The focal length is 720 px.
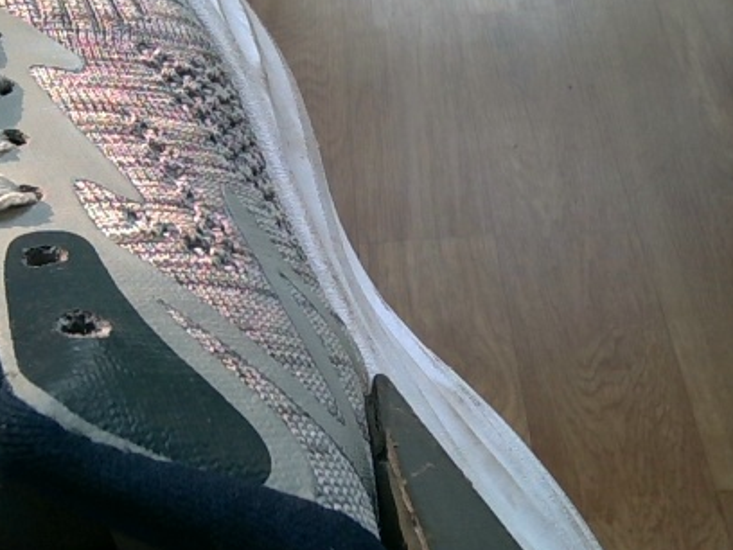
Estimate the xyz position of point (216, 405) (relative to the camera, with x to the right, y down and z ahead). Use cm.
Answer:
(-1.4, 1.2, 6.8)

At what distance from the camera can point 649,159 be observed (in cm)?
65.1

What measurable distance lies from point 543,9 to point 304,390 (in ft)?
2.445

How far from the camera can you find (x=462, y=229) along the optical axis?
625 millimetres

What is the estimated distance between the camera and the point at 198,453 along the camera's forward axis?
0.204ft

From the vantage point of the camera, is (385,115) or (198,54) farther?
(385,115)

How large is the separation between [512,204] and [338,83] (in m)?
0.213

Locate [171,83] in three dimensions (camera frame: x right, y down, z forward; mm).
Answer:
(-32, -31, 114)

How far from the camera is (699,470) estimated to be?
0.537 m

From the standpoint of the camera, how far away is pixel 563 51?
0.712m

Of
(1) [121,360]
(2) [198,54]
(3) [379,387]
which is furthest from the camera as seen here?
(2) [198,54]

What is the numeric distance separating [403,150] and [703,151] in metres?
0.262

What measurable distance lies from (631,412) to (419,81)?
0.356m

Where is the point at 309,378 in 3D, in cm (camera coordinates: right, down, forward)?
(-0.6, 1.2, 8.1)

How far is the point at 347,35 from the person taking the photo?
73.8cm

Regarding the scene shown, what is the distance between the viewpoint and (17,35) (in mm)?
110

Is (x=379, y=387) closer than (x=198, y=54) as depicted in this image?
Yes

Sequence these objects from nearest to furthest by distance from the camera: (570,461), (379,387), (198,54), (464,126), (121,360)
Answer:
1. (121,360)
2. (379,387)
3. (198,54)
4. (570,461)
5. (464,126)

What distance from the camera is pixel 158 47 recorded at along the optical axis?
0.119m

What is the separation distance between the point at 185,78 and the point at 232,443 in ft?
0.240

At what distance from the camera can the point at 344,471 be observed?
74 mm

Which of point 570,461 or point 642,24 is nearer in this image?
point 570,461

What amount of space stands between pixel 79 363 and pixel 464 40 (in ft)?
2.352
